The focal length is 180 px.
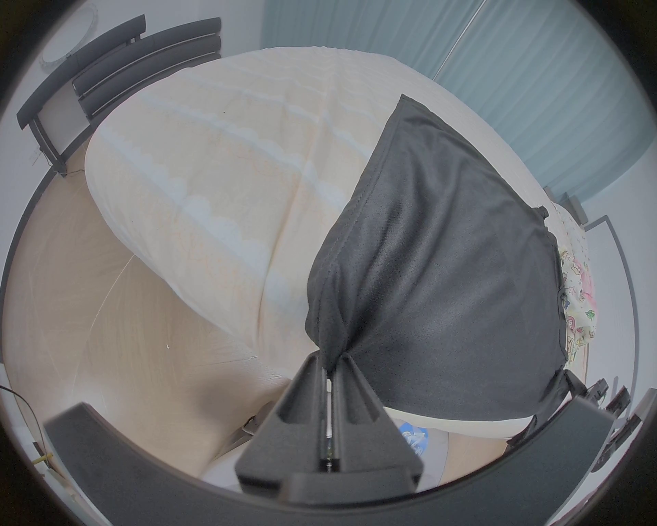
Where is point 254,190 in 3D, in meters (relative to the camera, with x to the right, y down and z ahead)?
(-0.051, -0.050, 0.113)

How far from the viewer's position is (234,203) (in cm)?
10.7

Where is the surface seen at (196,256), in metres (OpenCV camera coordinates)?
(-0.084, -0.004, 0.098)

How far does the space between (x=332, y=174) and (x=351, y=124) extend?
9.6 centimetres

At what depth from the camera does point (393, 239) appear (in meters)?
0.132

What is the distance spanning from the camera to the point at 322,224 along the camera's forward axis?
0.116m

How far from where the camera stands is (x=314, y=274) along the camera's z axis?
10.4cm

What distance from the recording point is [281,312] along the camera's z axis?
0.100m

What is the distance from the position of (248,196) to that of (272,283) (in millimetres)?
62

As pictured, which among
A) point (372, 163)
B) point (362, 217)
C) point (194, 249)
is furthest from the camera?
point (372, 163)

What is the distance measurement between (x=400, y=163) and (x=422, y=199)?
0.146ft

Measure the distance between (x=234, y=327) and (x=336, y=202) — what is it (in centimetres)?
11.1

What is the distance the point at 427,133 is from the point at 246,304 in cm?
31.3

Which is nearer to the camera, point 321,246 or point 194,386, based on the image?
point 321,246

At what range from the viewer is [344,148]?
5.83 inches

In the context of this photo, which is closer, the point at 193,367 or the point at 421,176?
the point at 421,176

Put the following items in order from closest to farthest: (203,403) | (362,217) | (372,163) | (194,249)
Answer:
(194,249), (362,217), (372,163), (203,403)

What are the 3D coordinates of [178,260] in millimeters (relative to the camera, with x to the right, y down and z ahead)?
(-100, -2, 98)

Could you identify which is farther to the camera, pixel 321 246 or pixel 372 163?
pixel 372 163

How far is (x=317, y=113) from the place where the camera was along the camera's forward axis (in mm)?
164

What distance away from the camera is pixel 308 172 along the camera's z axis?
12.7 centimetres

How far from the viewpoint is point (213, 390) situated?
0.376 m

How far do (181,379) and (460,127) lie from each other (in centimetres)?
102.0
